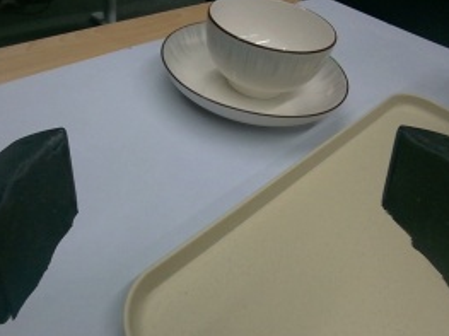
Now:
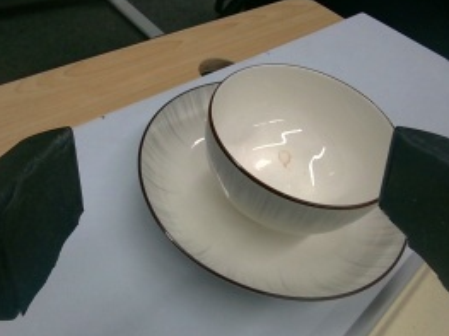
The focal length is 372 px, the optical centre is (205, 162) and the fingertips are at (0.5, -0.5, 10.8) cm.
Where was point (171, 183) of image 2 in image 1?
[184, 77]
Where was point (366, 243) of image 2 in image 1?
[322, 93]
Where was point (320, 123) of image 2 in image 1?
[286, 35]
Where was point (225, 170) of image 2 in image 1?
[228, 47]
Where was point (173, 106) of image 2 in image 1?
[180, 33]
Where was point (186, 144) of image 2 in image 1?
[192, 58]
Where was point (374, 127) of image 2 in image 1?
[324, 33]
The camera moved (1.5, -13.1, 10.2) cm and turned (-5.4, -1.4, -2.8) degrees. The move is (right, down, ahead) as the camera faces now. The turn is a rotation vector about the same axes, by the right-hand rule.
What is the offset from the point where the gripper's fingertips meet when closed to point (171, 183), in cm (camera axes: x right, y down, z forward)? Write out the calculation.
In image 1: (184, 77)
Lens distortion: small
With the camera's turn undone = (184, 77) rotated by (5.4, 1.4, 2.8) degrees = (198, 39)
Disparity in y = 39 - 183 = -144 px
Pixels from centre = 39 - 162 = -123 px
Depth = (focal length * move down - pixels from centre * move ahead) / disparity = (372 * (-13.1) - (-123) * 10.2) / (-144) = (-4873.2 - (-1254.6)) / (-144) = -3618.6 / (-144) = 25.1 cm
Right of the camera = (x - centre x) * depth / focal length = (171 - 205) * 25.1 / 372 = -2.3 cm
Down from the camera = (y - centre y) * depth / focal length = (183 - 162) * 25.1 / 372 = 1.4 cm
From the fingertips = (right, down, depth) - fingertips = (-2.3, 1.4, 25.1) - (0.5, -0.5, 10.8) = (-2.8, 1.9, 14.3) cm
Would the fingertips close on that exact spot? no
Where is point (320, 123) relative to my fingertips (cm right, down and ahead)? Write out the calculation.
In image 1: (286, 35)
Lens distortion: small
With the camera's turn undone = (286, 35) rotated by (5.4, 1.4, 2.8) degrees = (306, -2)
Disparity in y = -2 - 123 = -125 px
Pixels from centre = -2 - 162 = -164 px
Depth = (focal length * move down - pixels from centre * move ahead) / disparity = (372 * (-13.1) - (-164) * 10.2) / (-125) = (-4873.2 - (-1672.8)) / (-125) = -3200.4 / (-125) = 25.6 cm
Right of the camera = (x - centre x) * depth / focal length = (320 - 205) * 25.6 / 372 = 7.9 cm
Down from the camera = (y - centre y) * depth / focal length = (123 - 162) * 25.6 / 372 = -2.7 cm
From the fingertips = (right, down, depth) - fingertips = (7.9, -2.7, 25.6) - (0.5, -0.5, 10.8) = (7.4, -2.2, 14.8) cm
Would the fingertips close on that exact spot? no
